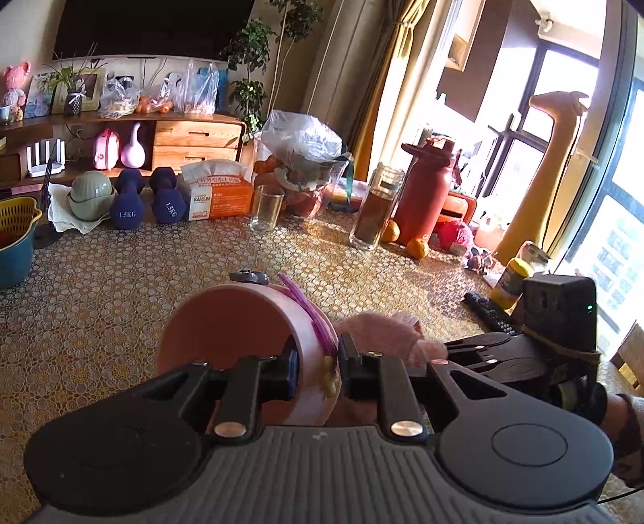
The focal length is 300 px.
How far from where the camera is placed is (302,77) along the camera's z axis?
164.5cm

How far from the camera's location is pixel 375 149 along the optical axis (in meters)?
1.64

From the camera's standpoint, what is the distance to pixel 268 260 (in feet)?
1.58

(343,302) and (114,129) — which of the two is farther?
(114,129)

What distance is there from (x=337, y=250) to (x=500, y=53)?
257.2 cm

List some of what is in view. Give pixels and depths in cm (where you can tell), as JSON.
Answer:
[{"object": "pink bowl", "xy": [226, 327]}, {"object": "cloth", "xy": [382, 331], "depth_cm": 22.7}, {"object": "tall jar", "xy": [376, 210], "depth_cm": 56.6}, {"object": "red flask", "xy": [427, 194], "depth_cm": 61.9}, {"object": "blue-yellow basket", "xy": [14, 238]}, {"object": "remote", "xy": [487, 315], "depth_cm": 50.4}]

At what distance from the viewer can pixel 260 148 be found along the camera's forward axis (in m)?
0.60

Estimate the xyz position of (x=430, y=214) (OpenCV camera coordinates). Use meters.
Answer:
(0.254, -0.123, 0.643)

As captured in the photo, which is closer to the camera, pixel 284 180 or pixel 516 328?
pixel 516 328

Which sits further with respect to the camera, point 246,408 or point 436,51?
point 436,51

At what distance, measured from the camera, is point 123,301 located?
320mm

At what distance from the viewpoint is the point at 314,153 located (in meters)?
0.55

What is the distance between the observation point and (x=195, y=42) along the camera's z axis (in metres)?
1.28

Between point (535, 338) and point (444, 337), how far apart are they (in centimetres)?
25.3

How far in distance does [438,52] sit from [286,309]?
1.98 metres

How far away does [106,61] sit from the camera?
1.11 metres

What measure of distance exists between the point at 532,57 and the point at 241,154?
290.6 centimetres

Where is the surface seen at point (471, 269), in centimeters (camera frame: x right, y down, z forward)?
(38.9, 0.3, 69.4)
